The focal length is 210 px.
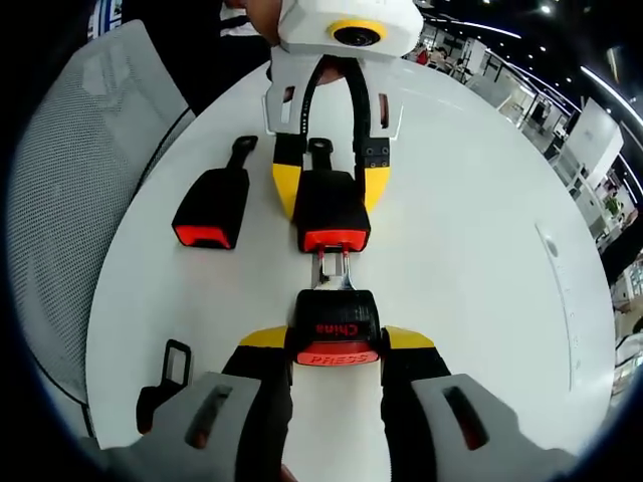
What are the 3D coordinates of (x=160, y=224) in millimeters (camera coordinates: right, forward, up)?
(-162, 154, 14)

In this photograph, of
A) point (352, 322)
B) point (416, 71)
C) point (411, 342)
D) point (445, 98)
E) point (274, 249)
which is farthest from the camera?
point (416, 71)

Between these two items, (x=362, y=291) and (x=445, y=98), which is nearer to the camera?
(x=362, y=291)

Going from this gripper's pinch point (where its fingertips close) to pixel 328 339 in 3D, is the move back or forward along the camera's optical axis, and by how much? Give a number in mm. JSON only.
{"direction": "back", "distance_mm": 21}

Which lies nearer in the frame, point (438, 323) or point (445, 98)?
point (438, 323)

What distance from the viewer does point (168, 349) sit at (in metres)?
0.098

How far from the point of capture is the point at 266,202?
18.2 cm

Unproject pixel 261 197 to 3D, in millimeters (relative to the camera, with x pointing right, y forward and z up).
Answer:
(-63, 184, 38)

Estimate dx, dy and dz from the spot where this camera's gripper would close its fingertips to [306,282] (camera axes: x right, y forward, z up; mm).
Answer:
(-21, 22, 31)

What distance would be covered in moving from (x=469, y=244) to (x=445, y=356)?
0.120m

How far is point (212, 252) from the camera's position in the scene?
0.488ft

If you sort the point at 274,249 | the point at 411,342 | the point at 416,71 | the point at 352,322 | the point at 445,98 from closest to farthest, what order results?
the point at 411,342, the point at 352,322, the point at 274,249, the point at 445,98, the point at 416,71

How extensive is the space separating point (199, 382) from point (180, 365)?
0.080m

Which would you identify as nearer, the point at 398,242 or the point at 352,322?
the point at 352,322

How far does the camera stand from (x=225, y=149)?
22.0 cm

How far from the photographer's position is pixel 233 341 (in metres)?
0.116

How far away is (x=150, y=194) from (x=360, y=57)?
24.4 cm

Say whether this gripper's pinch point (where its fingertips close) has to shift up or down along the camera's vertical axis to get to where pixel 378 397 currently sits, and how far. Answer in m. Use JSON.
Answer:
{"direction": "down", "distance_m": 0.042}

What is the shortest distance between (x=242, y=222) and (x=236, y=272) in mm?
46

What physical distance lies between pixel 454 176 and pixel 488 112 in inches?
25.69

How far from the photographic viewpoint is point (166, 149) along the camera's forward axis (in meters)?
0.218

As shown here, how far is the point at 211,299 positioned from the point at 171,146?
24.4 cm

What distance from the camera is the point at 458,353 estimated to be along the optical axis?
0.418 feet

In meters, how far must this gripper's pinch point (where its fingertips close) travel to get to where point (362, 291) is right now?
0.033

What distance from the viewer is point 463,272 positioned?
6.69 inches

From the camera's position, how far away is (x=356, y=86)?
0.123 meters

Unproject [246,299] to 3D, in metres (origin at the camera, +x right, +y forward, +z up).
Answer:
(-0.058, 0.134, -0.042)
